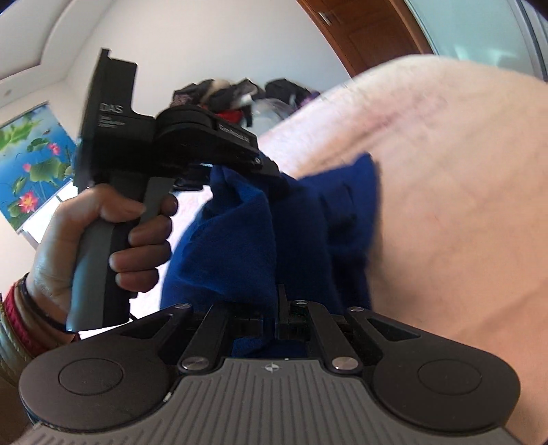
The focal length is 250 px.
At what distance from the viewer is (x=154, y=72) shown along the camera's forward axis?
6.967 ft

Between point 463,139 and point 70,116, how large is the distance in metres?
3.652

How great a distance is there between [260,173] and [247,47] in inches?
93.81

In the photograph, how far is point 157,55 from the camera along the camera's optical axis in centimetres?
200.1

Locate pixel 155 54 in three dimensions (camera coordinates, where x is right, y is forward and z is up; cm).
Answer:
(-121.4, 199.2, 181.8)

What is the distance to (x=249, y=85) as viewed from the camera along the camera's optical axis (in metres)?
2.030

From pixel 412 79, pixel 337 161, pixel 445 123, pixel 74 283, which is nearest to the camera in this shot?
pixel 74 283

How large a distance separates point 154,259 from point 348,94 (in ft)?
1.794

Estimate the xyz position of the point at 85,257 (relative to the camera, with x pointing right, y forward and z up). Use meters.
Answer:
(-0.115, 0.126, -0.018)

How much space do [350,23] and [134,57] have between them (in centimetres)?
222.9

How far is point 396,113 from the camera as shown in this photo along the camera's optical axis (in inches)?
11.80

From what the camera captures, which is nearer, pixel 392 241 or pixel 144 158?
pixel 144 158

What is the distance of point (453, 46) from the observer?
65.1cm

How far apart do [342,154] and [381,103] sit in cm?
15.6

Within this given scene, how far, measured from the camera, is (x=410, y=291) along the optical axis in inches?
5.17

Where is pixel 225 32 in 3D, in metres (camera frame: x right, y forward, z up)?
(-0.436, 1.832, 1.828)

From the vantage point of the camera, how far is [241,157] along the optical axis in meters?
0.174

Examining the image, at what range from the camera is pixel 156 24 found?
1.776 meters

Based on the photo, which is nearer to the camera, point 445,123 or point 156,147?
point 156,147

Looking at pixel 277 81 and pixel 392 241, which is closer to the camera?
pixel 392 241

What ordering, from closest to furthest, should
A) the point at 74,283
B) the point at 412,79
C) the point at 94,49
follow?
the point at 74,283 → the point at 412,79 → the point at 94,49

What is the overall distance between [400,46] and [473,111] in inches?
90.47

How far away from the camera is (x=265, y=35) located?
182.3cm
